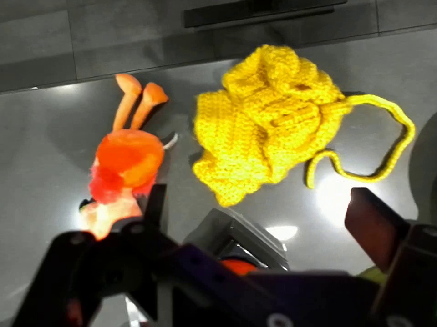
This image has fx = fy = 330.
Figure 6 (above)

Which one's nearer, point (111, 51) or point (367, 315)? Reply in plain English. Of point (111, 51) and point (367, 315), the shallower in depth is point (367, 315).
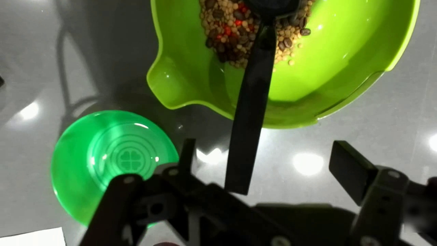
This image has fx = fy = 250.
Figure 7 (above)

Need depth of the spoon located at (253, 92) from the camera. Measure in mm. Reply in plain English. The distance between the lens and the spoon located at (253, 92) is 161 millimeters.
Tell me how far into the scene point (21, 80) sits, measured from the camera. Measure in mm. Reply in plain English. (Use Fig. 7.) The z-distance from the camera to point (21, 80) is 265 millimeters.
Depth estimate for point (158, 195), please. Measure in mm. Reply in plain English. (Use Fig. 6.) Relative to the camera, point (158, 195) sits at a depth of 138 millimeters.
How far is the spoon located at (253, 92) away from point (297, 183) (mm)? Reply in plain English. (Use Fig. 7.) From the spoon located at (253, 92) to point (297, 183) it is 171 millimeters.
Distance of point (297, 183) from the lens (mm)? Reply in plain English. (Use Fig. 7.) Point (297, 183) lies at roughly 289 millimeters from the camera.
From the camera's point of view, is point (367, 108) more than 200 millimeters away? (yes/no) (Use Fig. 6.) Yes
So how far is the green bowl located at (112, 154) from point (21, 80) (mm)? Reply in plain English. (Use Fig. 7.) Straight-line distance, the green bowl located at (112, 154) to point (21, 80): 122 millimeters.
